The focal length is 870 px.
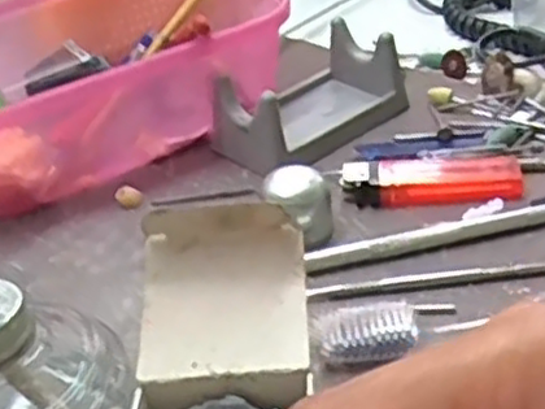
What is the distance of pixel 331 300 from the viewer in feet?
1.116

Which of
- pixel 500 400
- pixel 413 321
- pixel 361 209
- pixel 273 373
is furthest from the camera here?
pixel 361 209

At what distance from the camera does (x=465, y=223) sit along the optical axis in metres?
0.363

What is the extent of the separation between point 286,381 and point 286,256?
0.043 meters

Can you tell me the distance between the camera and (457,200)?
0.385 metres

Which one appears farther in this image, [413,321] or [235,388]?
[413,321]

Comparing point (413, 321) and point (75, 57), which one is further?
point (75, 57)

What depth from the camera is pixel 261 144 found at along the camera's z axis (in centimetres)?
41.5

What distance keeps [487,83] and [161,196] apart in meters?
0.185

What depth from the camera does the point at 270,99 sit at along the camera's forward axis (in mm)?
403

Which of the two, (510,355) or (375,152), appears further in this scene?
(375,152)

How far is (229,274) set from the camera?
0.286 m

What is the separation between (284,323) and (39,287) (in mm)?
143

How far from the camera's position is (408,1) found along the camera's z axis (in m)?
0.578

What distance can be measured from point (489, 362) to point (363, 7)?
1.563 ft

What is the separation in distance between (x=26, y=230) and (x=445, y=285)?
198mm

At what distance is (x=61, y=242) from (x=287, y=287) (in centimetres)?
15.4

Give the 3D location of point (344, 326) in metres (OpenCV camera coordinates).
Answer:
(0.026, 0.044, 0.313)

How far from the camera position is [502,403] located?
14.6 cm

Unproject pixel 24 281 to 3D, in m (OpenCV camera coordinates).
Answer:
(-0.106, 0.033, 0.378)

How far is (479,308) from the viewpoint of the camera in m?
0.326

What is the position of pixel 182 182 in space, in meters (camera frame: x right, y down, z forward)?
(-0.044, -0.011, 0.429)

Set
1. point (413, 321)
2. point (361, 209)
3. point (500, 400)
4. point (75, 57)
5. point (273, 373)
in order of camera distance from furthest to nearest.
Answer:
point (75, 57), point (361, 209), point (413, 321), point (273, 373), point (500, 400)
